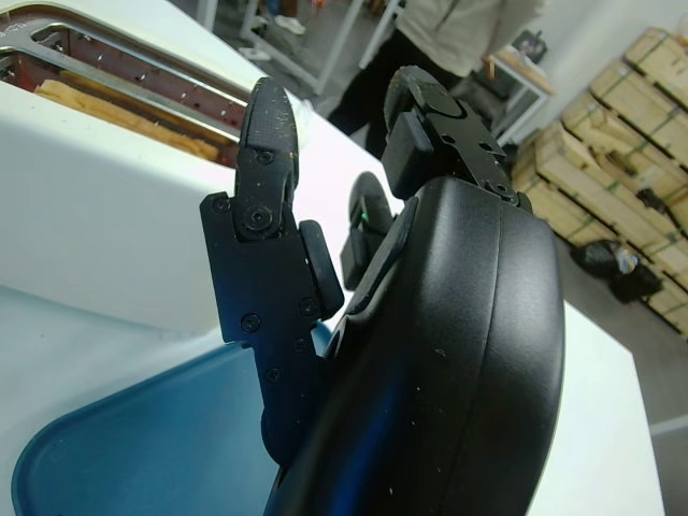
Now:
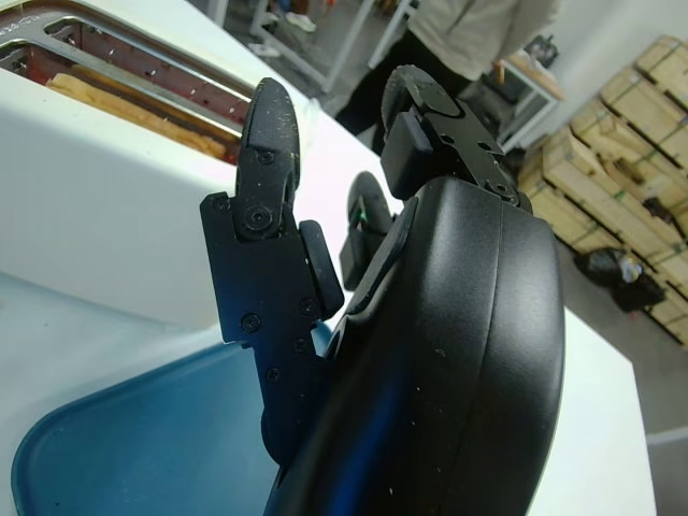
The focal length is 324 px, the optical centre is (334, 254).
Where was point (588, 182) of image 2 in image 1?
[581, 175]
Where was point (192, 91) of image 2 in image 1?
[183, 95]
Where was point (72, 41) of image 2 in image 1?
[60, 48]
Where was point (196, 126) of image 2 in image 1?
[187, 129]
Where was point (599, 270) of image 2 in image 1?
[595, 262]
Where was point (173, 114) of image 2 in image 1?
[164, 118]
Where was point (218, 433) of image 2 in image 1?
[221, 439]
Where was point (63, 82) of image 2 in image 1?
[52, 88]
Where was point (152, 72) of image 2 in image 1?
[141, 77]
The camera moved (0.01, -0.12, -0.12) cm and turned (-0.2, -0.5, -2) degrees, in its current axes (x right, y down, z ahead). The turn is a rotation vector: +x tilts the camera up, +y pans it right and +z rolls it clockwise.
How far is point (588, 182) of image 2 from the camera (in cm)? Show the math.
In image 1: (581, 175)
Lens distortion: small
With the camera's turn undone = (581, 175) rotated by (0.2, 0.5, 2) degrees = (588, 182)
Shift in x = 588 − 588 = 0 px, too small to triangulate
Estimated depth ≈ 295.6 cm
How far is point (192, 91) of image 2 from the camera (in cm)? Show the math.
In image 1: (183, 95)
Lens distortion: small
With the camera's turn undone = (183, 95) rotated by (0.2, 0.5, 2) degrees = (192, 89)
Shift in y = 89 − 91 = -2 px, too small to triangulate
Estimated depth ≈ 21.8 cm
